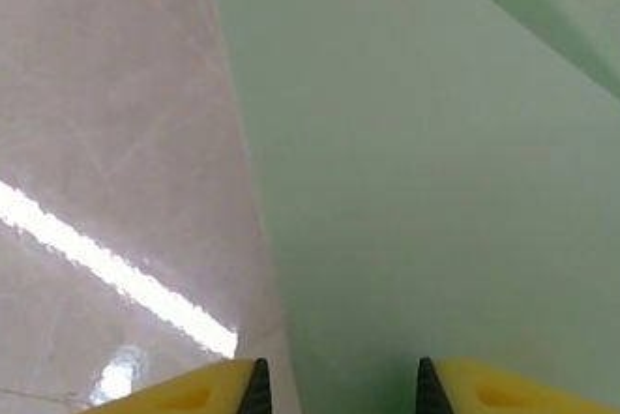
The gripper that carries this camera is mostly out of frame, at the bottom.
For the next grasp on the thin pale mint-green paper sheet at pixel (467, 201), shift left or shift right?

right

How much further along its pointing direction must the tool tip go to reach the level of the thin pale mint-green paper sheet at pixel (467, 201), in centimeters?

2.4 centimeters

